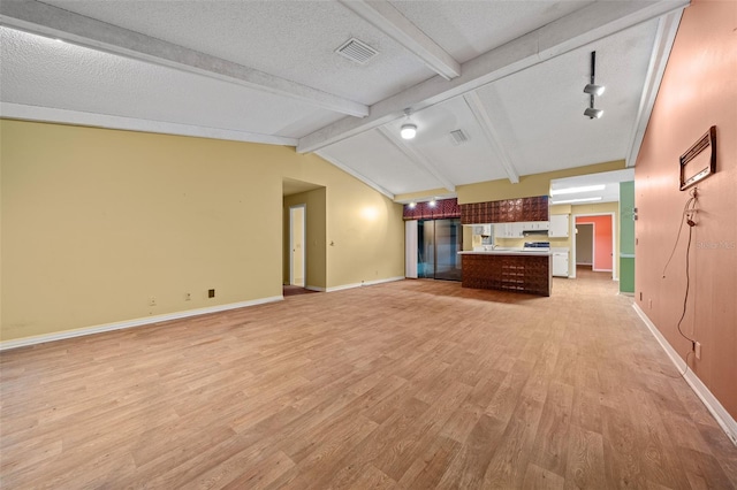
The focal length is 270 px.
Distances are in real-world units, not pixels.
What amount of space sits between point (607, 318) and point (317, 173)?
5809 mm

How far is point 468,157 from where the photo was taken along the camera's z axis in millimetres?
5609

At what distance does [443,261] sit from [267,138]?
5.97 meters

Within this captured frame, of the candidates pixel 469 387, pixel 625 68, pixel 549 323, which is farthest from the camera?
pixel 549 323

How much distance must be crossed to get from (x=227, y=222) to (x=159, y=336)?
2.06 m

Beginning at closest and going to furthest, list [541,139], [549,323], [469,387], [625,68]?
1. [469,387]
2. [625,68]
3. [549,323]
4. [541,139]

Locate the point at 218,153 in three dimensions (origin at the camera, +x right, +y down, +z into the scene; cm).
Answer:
(-256, -156, 457)

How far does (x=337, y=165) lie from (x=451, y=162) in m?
2.64

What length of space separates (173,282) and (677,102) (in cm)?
635

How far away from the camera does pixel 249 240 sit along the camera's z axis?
5004mm

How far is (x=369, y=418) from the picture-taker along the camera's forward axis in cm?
175

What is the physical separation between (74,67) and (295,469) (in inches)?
161

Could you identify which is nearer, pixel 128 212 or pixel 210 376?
pixel 210 376

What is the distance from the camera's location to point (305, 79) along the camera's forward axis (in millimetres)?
3219

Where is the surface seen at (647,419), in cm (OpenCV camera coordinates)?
(178, 111, 171)

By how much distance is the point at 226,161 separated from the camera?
4664 mm

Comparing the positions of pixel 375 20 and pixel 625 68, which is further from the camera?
pixel 625 68

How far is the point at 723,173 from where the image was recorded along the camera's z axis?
1649mm

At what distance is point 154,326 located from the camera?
3781mm

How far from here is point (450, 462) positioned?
1.38 meters

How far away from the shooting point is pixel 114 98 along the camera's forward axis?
126 inches

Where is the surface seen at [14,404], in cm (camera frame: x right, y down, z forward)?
(-258, 116, 195)
